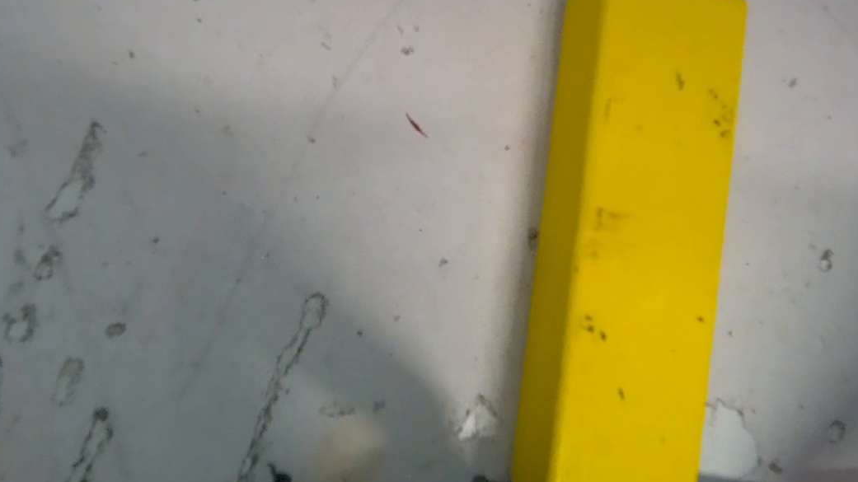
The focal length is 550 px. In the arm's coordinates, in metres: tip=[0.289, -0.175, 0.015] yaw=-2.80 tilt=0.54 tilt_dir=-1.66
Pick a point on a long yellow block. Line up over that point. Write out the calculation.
Long yellow block: at (654, 35)
Going straight down, the gripper lands at: (380, 467)
Offset right in the image: about 0.045 m
Offset up in the image: about 0.071 m
Image right, in the arm's axes = (cos(yaw), sin(yaw)) = (cos(-2.80), sin(-2.80)) = (-0.942, -0.335)
Image up, in the arm's axes = (-sin(yaw), cos(yaw)) = (0.335, -0.942)
Move = offset right * image right + offset up * image up = 0.045 * (-0.942, -0.335) + 0.071 * (0.335, -0.942) = (-0.019, -0.082) m
Goal = tip + move = (0.289, -0.175) + (-0.019, -0.082) = (0.270, -0.257) m
Length of the move = sqrt((-0.019)^2 + (-0.082)^2) = 0.084 m
Lined up before moving (within 0.02 m)? 0.084 >= 0.02, so no
